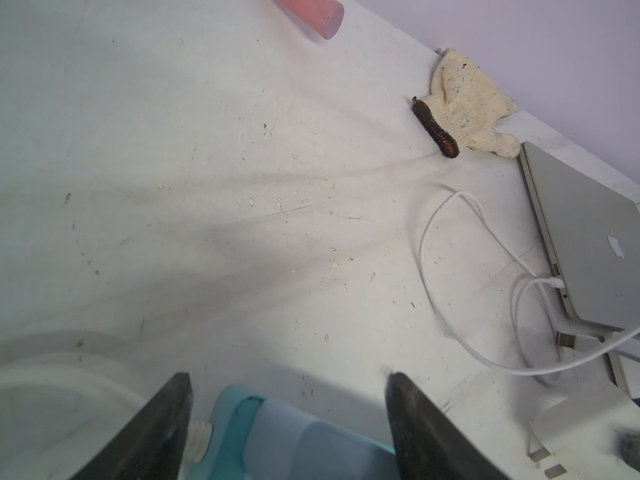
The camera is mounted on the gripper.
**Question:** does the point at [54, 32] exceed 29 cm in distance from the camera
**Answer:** No.

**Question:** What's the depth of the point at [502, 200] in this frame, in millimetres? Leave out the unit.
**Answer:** 332

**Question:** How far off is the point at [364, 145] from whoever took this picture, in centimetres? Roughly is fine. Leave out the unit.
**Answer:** 25

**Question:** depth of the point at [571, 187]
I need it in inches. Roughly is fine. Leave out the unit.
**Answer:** 16

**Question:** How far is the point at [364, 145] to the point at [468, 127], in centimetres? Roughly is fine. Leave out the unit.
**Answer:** 16

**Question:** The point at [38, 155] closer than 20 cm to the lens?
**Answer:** Yes.

